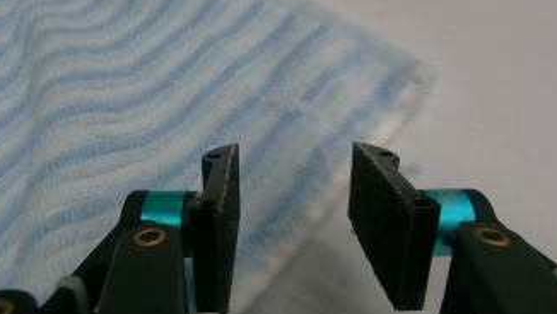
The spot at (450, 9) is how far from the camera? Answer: 16.8 centimeters.
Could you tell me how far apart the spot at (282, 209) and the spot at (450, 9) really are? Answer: 11.9 centimeters.
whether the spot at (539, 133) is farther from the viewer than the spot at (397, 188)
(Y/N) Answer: Y.
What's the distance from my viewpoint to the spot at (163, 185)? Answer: 12.7 centimeters.
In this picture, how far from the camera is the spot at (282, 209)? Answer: 12.2 centimeters.
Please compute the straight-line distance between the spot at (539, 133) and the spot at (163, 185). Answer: 13.1 centimeters.
